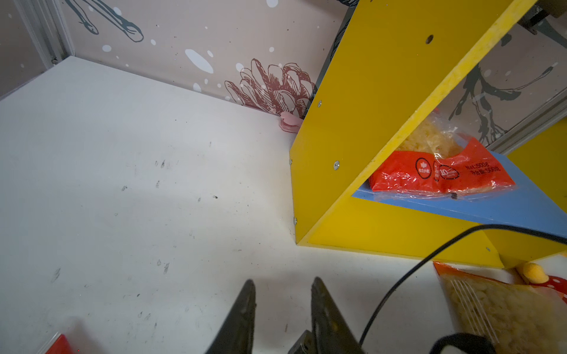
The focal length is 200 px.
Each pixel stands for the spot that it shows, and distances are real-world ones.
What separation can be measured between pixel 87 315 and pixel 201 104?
36.5cm

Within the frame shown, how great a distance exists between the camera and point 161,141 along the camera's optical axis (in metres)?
0.35

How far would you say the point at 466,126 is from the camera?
61.7 cm

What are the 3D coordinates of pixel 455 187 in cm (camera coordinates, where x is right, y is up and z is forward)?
(19.5, -1.5, 22.4)

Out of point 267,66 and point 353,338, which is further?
point 267,66

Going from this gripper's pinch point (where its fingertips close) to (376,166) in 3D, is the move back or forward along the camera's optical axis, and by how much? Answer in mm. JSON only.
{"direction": "forward", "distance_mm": 90}

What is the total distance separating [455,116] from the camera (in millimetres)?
594

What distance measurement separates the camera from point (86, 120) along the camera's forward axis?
1.052 feet

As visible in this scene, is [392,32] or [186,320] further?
[186,320]

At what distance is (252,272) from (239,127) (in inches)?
11.14

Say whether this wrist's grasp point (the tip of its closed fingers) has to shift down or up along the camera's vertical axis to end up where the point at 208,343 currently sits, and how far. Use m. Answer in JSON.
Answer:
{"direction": "down", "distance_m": 0.117}

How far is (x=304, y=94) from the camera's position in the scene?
0.53 metres

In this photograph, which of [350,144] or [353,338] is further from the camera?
[350,144]

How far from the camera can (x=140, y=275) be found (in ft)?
0.73

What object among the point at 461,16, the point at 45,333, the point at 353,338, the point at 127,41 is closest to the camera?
the point at 353,338

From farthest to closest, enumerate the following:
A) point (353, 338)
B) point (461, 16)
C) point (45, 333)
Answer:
point (45, 333) → point (461, 16) → point (353, 338)

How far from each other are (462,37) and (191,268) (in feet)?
1.03

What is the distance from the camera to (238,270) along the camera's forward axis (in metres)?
0.26

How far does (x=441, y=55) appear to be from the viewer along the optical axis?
13.2 centimetres

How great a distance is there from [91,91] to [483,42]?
0.53 meters

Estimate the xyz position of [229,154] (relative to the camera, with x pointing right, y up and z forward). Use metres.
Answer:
(-0.101, 0.033, 0.380)

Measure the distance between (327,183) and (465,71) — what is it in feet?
0.51

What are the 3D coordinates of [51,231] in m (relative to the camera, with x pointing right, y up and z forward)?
(-0.257, -0.061, 0.222)

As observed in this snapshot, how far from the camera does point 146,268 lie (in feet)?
0.76

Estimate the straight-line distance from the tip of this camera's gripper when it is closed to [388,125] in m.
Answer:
0.15

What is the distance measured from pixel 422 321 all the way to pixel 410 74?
0.34 metres

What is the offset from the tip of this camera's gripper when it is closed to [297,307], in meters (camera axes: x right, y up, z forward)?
(0.021, -0.112, 0.164)
